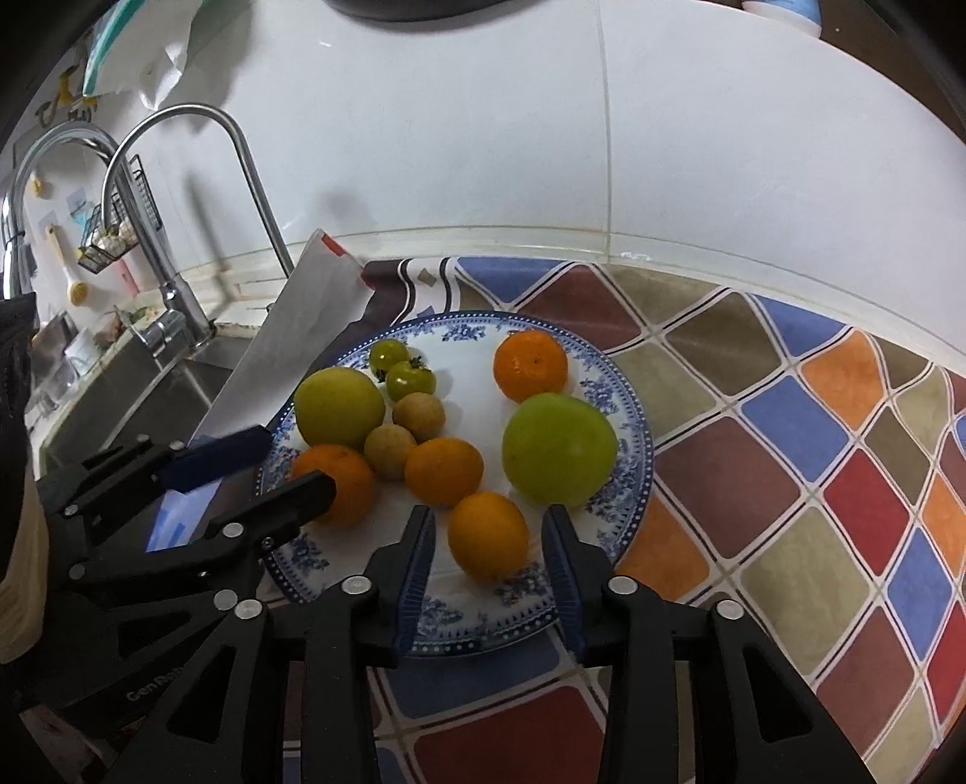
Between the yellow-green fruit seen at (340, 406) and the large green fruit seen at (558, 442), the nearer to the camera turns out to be the large green fruit.
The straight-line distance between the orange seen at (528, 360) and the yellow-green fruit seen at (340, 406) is 97 mm.
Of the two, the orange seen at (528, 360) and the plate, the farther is the orange.
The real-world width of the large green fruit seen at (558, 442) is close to 46 mm.
